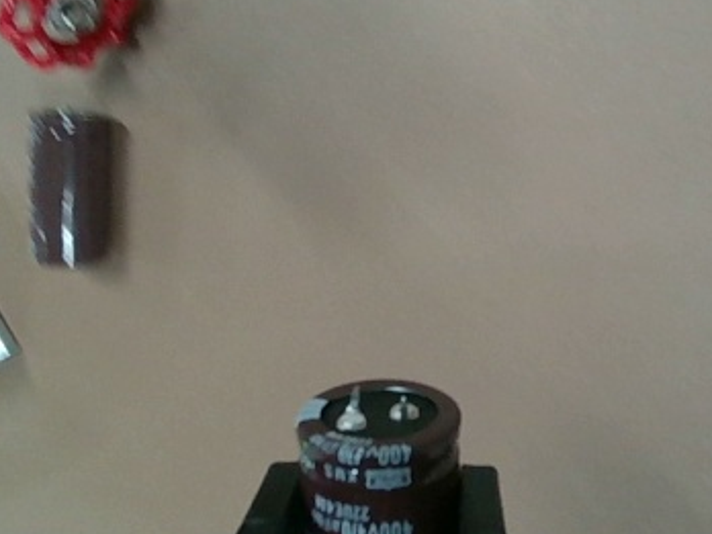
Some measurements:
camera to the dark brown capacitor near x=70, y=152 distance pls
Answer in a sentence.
Measured from the camera, the dark brown capacitor near x=70, y=152 is 31.5 cm away.
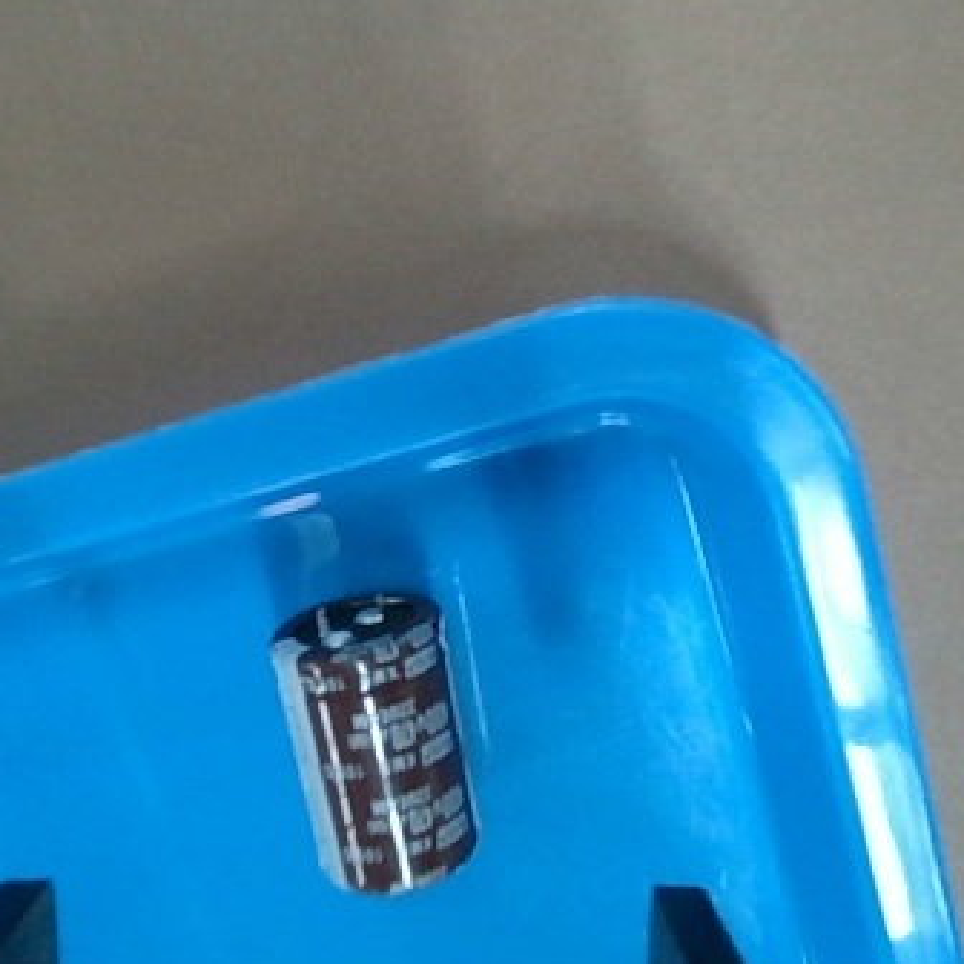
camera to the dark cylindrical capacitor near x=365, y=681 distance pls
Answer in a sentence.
Measured from the camera, the dark cylindrical capacitor near x=365, y=681 is 18.2 cm away.
